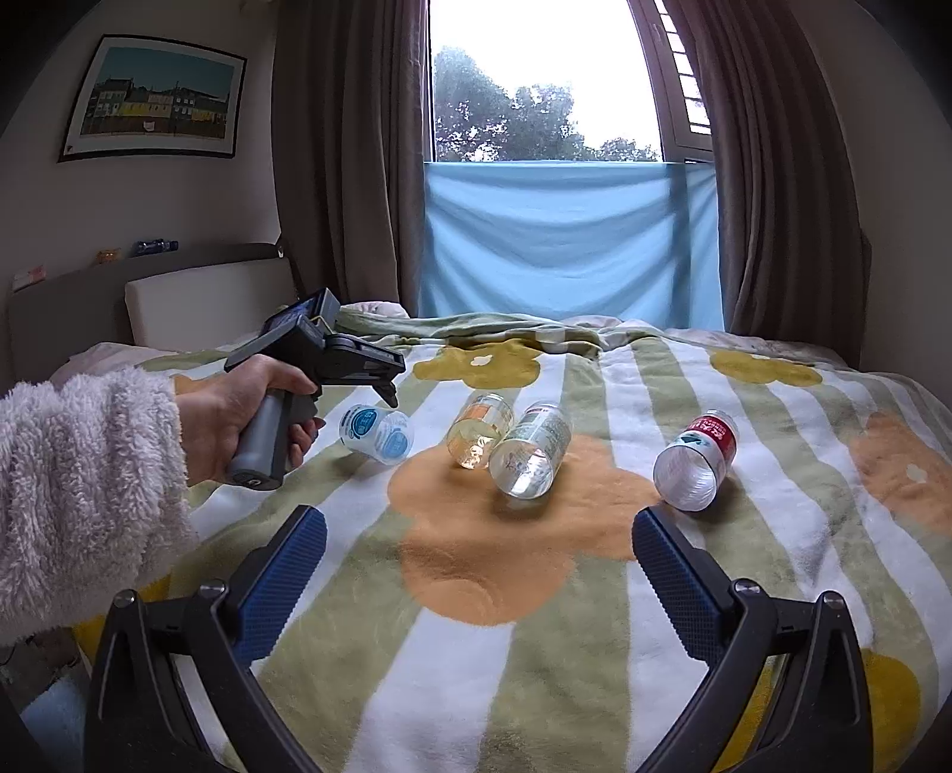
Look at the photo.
Can you confirm whether the white plastic cup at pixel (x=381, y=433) is wider than 4 cm? Return a boolean. true
The white plastic cup is fixed in place; which horizontal direction should the light blue cloth at pixel (x=557, y=239) be shifted to reach it? left
Is the light blue cloth at pixel (x=557, y=239) closer to the camera or farther from it than the white plastic cup? farther
Direction in the image for moving the light blue cloth at pixel (x=557, y=239) to the white plastic cup? Answer up or down. down
